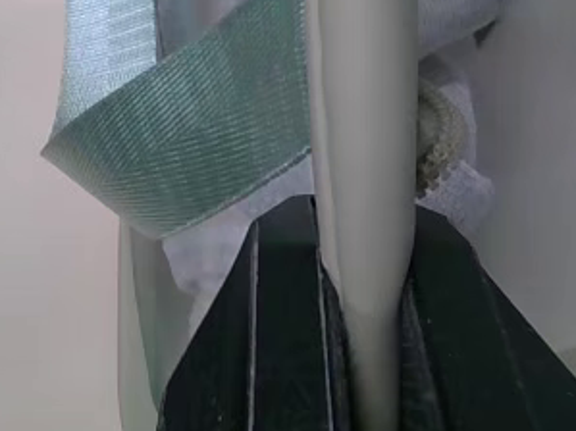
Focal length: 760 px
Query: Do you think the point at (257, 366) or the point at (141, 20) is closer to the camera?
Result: Of the point at (257, 366) and the point at (141, 20), the shallower in depth is the point at (257, 366).
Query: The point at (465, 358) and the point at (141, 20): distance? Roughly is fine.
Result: A straight line from the point at (465, 358) to the point at (141, 20) would be 109 millimeters long.
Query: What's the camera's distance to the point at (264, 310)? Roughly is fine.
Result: Measured from the camera, the point at (264, 310) is 67 millimeters away.
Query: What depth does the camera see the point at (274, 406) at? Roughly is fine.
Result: The point at (274, 406) sits 60 millimeters from the camera.
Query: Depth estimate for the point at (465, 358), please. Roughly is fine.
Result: In this image, the depth of the point at (465, 358) is roughly 63 millimeters.
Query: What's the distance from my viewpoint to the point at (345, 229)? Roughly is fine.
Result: The photo places the point at (345, 229) at a depth of 69 millimeters.
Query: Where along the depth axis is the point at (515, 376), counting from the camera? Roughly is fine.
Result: The point at (515, 376) has a depth from the camera of 63 millimeters.
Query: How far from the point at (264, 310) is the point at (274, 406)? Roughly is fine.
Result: In the real scene, the point at (274, 406) and the point at (264, 310) are separated by 9 millimeters, point to point.
